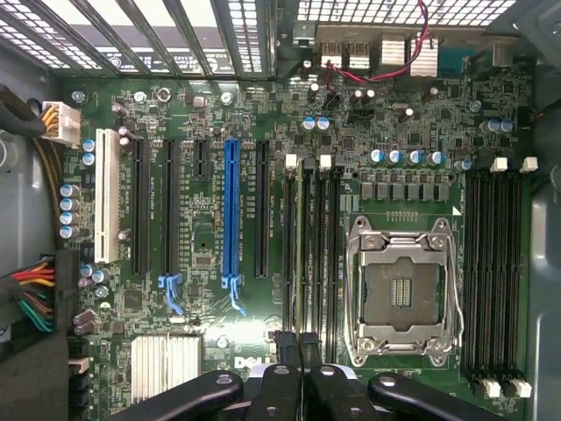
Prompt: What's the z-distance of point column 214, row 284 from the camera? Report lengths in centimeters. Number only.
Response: 23.5

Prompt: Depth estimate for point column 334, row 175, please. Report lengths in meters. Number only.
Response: 0.227

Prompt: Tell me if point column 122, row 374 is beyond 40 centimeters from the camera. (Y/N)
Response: N.

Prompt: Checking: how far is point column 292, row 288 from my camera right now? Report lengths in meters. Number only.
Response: 0.235

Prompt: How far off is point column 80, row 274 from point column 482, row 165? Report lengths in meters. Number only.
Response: 0.274

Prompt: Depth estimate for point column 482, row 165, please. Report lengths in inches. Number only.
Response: 8.7

